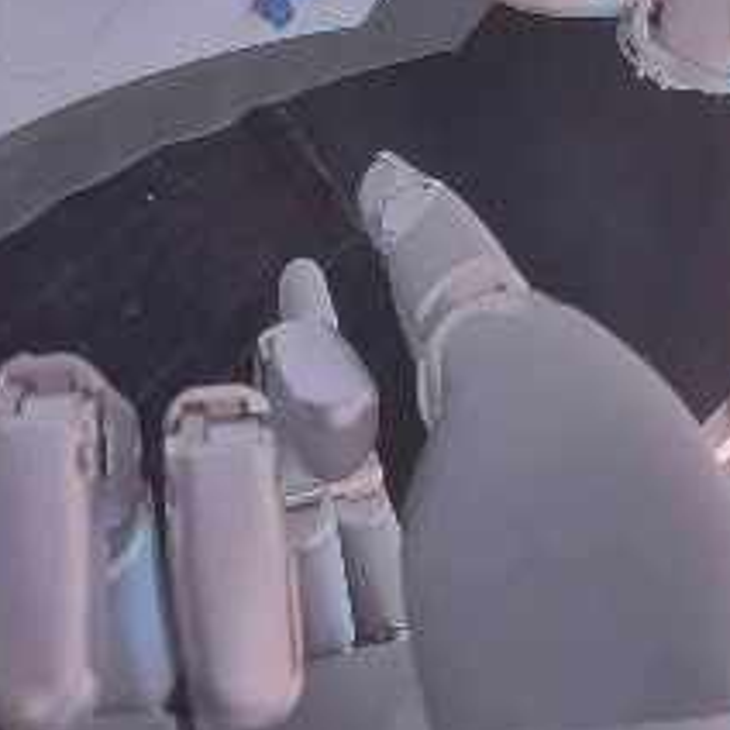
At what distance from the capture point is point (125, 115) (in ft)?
0.835

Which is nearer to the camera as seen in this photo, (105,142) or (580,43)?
(105,142)

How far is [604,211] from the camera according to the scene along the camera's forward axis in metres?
0.937

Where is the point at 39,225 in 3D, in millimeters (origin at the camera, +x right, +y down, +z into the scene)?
(-531, -176, 648)

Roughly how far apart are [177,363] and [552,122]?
0.834 metres

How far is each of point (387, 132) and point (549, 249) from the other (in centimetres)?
42.1

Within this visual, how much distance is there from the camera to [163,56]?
240mm

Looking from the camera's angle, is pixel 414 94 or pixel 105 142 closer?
pixel 105 142

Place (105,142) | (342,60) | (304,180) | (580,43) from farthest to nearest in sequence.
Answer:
1. (304,180)
2. (580,43)
3. (342,60)
4. (105,142)

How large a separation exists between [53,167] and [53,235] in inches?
21.60

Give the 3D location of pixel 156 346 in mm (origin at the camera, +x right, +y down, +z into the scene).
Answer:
(-346, -25, 738)

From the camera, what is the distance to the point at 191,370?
77.1cm

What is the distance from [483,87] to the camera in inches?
34.94

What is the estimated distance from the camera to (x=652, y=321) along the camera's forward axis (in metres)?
1.005

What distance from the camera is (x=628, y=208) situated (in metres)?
0.925

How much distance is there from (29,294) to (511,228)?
0.936 m

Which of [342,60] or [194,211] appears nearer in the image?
[342,60]

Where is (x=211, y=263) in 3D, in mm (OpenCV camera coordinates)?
(-284, -148, 831)

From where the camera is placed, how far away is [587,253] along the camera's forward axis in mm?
977

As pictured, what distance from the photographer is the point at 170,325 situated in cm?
76.0

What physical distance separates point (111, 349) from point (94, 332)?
35mm

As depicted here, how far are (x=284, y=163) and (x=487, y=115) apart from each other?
0.449 metres

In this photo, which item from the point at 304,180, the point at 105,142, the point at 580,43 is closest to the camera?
the point at 105,142
